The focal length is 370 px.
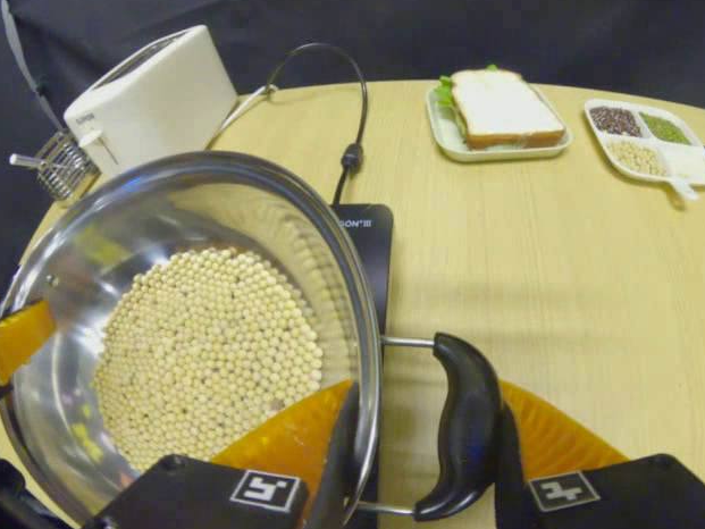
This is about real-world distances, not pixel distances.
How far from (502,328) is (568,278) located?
0.246 feet

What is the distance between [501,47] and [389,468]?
638 millimetres

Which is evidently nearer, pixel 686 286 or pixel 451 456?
pixel 451 456

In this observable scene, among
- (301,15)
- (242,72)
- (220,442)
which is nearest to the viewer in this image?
(220,442)

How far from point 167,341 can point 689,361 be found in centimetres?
37.7

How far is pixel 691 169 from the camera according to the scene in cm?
26.2

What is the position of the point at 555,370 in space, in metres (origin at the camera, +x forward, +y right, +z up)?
(0.218, 0.139, -0.088)

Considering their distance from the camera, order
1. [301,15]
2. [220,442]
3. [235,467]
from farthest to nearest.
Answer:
[301,15], [220,442], [235,467]

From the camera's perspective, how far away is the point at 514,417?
0.099 metres

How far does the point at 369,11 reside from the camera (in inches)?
17.22

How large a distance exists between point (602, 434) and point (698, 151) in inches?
15.48

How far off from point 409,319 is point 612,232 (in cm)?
20.4

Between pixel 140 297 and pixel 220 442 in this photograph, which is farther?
pixel 140 297

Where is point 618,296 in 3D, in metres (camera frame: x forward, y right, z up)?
(0.234, 0.208, -0.033)

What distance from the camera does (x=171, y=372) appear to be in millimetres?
193

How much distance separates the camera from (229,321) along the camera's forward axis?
20.4cm

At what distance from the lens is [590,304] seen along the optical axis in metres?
0.237

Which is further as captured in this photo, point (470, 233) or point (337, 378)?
point (470, 233)

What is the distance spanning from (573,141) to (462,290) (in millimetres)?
253

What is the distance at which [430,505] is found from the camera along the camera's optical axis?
8.6 centimetres

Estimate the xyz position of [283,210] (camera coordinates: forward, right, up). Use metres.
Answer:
(0.182, -0.036, 0.030)

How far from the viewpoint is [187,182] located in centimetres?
20.6

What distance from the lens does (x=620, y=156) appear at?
29.3cm
